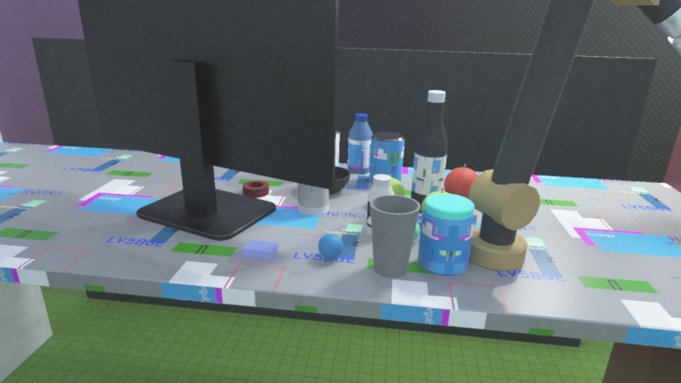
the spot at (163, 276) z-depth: 65.0 centimeters.
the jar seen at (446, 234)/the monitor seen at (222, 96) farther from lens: The monitor.
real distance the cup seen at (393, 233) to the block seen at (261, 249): 21.2 centimeters.
